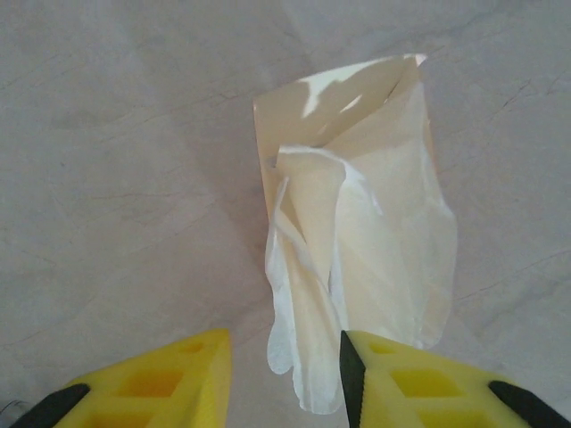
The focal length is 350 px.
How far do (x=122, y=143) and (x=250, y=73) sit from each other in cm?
8.8

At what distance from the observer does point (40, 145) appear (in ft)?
0.690

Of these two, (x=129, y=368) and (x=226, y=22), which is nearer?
(x=129, y=368)

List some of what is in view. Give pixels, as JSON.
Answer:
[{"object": "coffee filter", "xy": [358, 251]}]

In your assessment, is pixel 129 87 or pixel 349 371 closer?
pixel 349 371

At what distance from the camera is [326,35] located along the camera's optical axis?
0.213m

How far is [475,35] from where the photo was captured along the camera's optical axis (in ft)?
0.697

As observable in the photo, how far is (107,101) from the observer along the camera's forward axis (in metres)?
0.211

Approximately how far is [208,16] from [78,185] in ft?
0.425

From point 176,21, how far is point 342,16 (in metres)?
0.102

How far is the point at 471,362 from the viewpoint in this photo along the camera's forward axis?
8.06 inches

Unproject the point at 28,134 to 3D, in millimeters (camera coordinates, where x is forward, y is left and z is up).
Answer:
(210, 154, 49)

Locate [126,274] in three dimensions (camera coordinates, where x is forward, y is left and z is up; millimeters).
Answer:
(207, 92, -35)

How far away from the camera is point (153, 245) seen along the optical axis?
208 millimetres

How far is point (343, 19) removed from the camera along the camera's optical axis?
0.213 m

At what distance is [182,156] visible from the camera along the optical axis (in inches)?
8.27

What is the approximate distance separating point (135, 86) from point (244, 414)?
20.6cm

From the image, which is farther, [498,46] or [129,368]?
[498,46]
